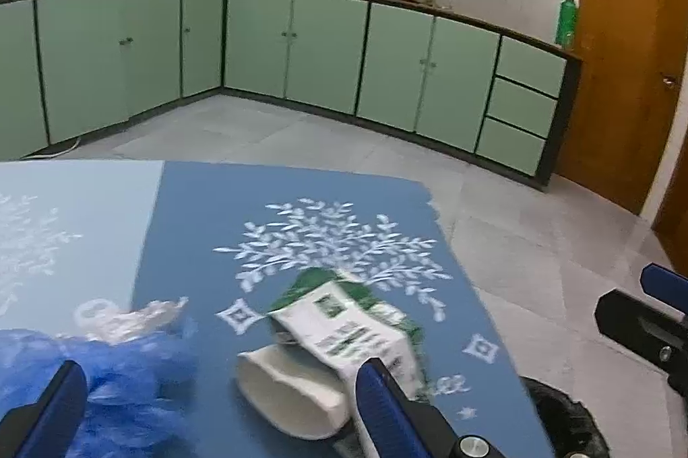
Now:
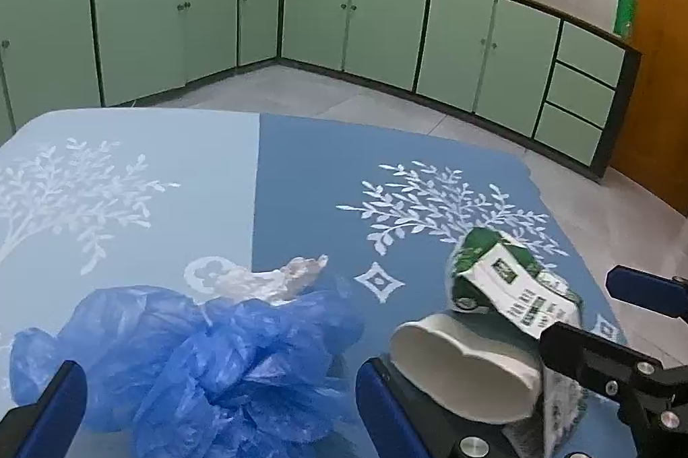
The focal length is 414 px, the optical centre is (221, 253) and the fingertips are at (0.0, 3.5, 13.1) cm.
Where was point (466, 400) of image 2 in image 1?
[289, 418]
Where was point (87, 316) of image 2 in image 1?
out of view
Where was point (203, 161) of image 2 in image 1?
[105, 213]
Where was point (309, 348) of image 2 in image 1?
[136, 378]
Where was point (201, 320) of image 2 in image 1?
[61, 356]
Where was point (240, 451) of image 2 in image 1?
[85, 451]
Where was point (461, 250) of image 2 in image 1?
[288, 290]
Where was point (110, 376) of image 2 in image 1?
[4, 396]
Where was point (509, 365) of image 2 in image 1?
[313, 390]
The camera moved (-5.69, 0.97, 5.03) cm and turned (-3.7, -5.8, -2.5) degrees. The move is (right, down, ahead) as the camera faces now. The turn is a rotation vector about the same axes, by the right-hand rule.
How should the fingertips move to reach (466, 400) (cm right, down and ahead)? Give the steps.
Match in image 1: (289, 418)
Lens distortion: too large to triangulate
Estimated depth ≈ 15.2 cm
Right of the camera ≈ 10.9 cm
Down from the camera ≈ 6.6 cm
Offset = (right, down, depth) − fingertips = (10.9, 6.6, 15.2) − (0.0, 3.5, 13.1) = (10.9, 3.1, 2.1) cm
Would closing now pinch that exact spot? no
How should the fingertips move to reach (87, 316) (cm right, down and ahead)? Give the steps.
Match in image 1: out of view, so can't triangulate
Estimated depth ≈ 12.9 cm
Right of the camera ≈ -4.3 cm
Down from the camera ≈ 2.1 cm
Offset = (right, down, depth) − fingertips = (-4.3, 2.1, 12.9) − (0.0, 3.5, 13.1) = (-4.3, -1.4, -0.2) cm
Would closing now pinch that exact spot? maybe
